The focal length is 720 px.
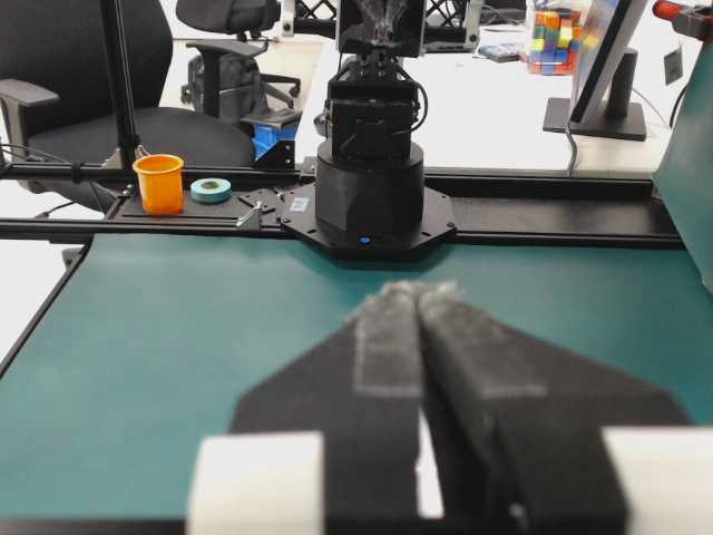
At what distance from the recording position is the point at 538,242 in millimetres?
804

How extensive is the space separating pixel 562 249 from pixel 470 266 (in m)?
0.117

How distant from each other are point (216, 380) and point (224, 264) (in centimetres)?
18.9

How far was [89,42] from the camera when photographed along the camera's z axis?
5.836 feet

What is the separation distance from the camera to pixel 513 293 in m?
0.718

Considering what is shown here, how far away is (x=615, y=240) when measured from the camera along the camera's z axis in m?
0.806

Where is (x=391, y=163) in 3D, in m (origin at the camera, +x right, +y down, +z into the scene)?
(0.040, -0.118, 0.742)

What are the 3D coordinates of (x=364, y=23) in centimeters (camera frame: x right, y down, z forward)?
(1.1, -22.7, 64.7)

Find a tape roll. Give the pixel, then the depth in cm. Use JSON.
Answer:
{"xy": [208, 190], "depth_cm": 89.9}

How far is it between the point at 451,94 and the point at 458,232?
0.588 metres

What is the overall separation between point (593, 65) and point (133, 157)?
64.2cm

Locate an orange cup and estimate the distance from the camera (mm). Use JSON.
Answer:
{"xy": [157, 181], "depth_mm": 825}

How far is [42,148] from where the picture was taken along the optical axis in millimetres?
1688

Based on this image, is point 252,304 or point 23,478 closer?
point 23,478

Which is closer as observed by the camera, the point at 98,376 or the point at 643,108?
the point at 98,376

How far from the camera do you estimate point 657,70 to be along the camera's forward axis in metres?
1.503

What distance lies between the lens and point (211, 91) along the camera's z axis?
190.7cm

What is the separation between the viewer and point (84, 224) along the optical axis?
2.647 feet

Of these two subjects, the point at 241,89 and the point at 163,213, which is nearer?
the point at 163,213
